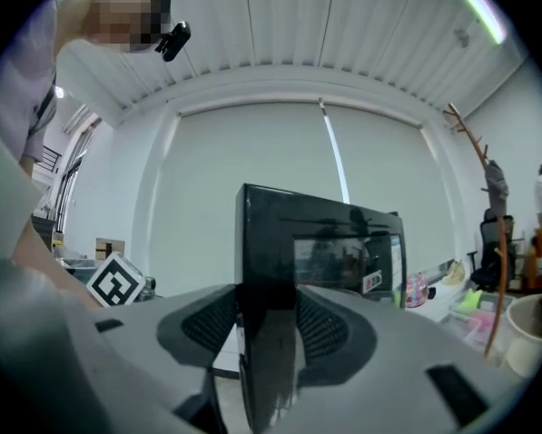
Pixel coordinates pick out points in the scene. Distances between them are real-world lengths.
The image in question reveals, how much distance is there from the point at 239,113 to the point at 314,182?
1.12m

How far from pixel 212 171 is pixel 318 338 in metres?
1.28

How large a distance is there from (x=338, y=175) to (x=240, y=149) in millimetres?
914

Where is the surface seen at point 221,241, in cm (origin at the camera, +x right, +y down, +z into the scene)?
(-37.6, 19.3, 100.6)

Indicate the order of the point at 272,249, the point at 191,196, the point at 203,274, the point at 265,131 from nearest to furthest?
the point at 272,249, the point at 203,274, the point at 191,196, the point at 265,131

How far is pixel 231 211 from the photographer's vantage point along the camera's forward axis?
1053 millimetres

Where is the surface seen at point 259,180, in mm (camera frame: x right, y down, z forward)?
(-97, -304, 1104)

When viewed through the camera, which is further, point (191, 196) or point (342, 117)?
point (342, 117)

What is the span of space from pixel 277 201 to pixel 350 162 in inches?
53.27

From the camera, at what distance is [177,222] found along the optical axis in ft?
3.40

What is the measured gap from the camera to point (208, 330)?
0.222ft

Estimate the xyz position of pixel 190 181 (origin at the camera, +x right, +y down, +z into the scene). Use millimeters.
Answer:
(-732, -326, 1109)

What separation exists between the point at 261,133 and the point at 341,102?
1095mm

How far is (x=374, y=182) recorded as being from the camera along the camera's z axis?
1.09 meters

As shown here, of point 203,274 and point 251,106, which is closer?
point 203,274

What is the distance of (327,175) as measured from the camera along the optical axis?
111.2 centimetres

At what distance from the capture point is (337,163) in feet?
3.71

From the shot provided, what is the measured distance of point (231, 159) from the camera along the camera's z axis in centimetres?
114.6

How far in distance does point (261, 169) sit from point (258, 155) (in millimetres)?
144

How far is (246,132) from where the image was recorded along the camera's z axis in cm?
120.6

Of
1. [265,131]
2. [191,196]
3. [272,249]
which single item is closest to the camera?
[272,249]

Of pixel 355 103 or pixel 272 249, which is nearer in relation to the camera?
pixel 272 249

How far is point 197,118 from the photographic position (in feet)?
4.18
